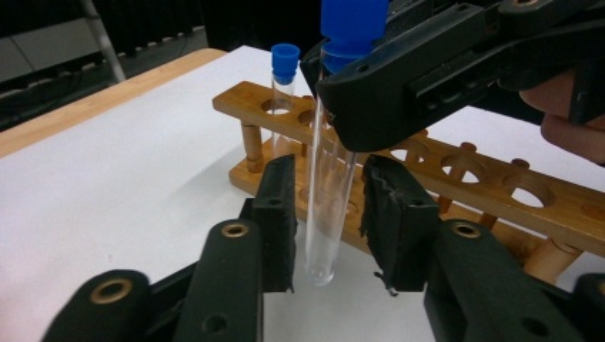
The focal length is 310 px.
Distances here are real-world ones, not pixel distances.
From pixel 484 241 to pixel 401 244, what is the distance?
0.70 inches

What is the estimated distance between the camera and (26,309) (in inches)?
7.62

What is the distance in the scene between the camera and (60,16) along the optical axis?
1599mm

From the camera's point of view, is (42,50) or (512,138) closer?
(512,138)

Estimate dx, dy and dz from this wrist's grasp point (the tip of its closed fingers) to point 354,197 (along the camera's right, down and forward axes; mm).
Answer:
(31, 14, 130)

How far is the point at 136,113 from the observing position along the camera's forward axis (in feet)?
1.20

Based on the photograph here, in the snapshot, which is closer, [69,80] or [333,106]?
[333,106]

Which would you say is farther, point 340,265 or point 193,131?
point 193,131

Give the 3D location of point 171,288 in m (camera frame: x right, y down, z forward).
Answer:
(-0.027, 0.025, 0.065)

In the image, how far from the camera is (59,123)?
1.268ft

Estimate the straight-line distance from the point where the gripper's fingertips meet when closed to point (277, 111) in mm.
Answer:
105

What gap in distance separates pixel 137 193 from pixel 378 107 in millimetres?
254

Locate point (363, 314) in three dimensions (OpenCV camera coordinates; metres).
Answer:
(0.038, 0.089, 0.191)

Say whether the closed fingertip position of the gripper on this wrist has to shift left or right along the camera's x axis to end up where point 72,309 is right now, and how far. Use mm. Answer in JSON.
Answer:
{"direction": "left", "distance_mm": 49}

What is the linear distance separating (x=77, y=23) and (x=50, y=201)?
1.56 metres

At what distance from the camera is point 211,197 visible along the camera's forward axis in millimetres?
265

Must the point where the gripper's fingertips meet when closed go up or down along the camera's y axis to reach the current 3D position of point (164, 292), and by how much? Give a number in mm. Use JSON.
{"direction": "down", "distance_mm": 19}

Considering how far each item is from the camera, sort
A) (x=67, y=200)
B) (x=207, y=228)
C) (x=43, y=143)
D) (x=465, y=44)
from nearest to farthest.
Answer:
(x=465, y=44) → (x=207, y=228) → (x=67, y=200) → (x=43, y=143)

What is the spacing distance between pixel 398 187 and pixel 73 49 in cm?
183.0

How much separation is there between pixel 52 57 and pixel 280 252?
1.80 m

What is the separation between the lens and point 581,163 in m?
0.30

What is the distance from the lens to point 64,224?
0.24 meters

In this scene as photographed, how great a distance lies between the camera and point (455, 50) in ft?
0.24

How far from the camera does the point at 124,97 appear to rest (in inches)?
17.01

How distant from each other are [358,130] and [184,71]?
482 millimetres

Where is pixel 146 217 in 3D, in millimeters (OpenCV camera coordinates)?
(-125, 37, 249)

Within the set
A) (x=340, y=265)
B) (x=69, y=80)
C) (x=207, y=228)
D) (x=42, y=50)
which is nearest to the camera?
(x=340, y=265)
